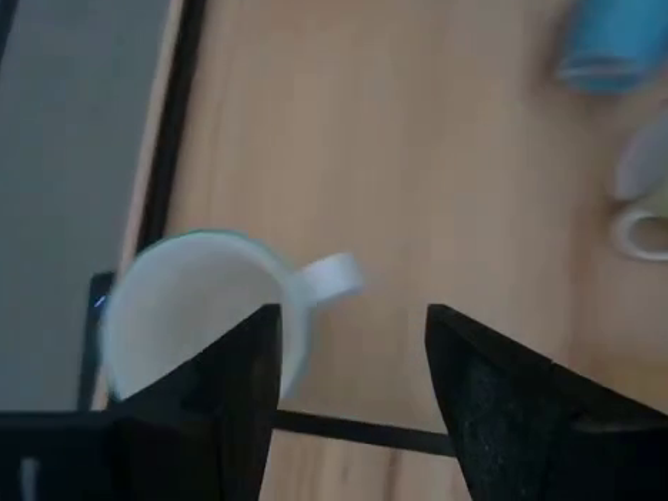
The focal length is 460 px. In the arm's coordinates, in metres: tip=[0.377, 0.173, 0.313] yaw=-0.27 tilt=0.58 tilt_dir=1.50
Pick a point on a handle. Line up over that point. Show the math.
Handle: at (331, 279)
Where the gripper would land: (376, 342)
Error right in the picture ≈ -0.016 m
Error up in the picture ≈ 0.025 m
Picture right, in the arm's axes = (cos(yaw), sin(yaw)) = (cos(-0.27), sin(-0.27)) = (0.964, -0.267)
Picture up, in the arm's axes = (-sin(yaw), cos(yaw)) = (0.267, 0.964)
Move = error right · picture right + error up · picture up = -0.016 · (0.964, -0.267) + 0.025 · (0.267, 0.964) = (-0.009, 0.028) m
Goal = tip + move = (0.377, 0.173) + (-0.009, 0.028) = (0.368, 0.201) m
Length of the move = √((-0.009)² + 0.028²) = 0.029 m
Lined up to begin with (within 0.02 m)? 0.029 ≥ 0.02, so no
